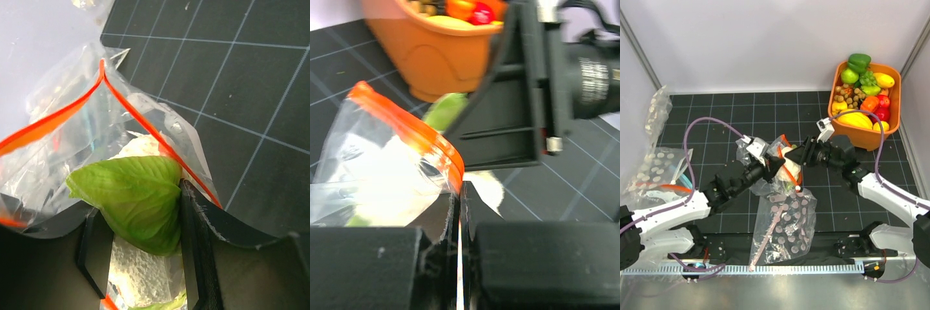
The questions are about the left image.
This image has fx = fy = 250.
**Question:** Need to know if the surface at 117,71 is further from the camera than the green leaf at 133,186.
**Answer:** Yes.

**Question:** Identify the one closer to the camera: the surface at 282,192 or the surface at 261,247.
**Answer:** The surface at 261,247.

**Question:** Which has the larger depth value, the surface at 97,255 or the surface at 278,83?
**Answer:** The surface at 278,83.

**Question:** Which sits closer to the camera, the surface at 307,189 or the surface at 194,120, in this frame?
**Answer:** The surface at 307,189.

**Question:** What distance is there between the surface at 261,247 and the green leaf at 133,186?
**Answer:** 6.9 cm.

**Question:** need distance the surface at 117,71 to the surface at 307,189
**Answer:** 44.0 cm.

